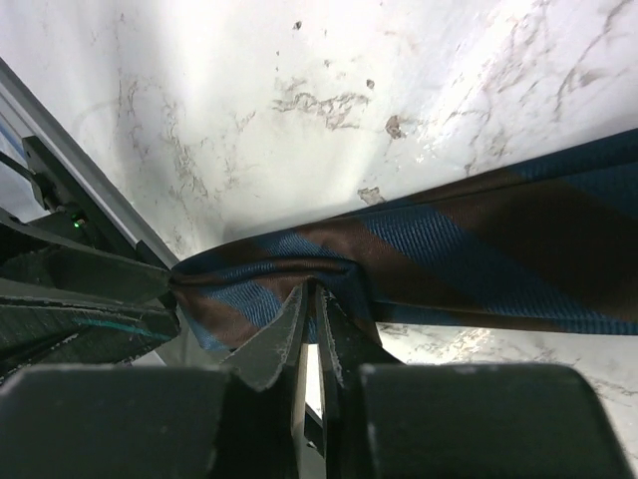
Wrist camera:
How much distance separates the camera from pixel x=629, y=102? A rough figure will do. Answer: 8 centimetres
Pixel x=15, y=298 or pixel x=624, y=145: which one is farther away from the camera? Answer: Pixel x=15, y=298
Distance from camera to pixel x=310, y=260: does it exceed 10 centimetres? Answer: Yes
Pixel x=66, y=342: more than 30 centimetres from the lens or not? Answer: No
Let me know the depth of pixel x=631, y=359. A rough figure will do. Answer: 10 centimetres
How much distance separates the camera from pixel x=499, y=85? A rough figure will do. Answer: 9 centimetres
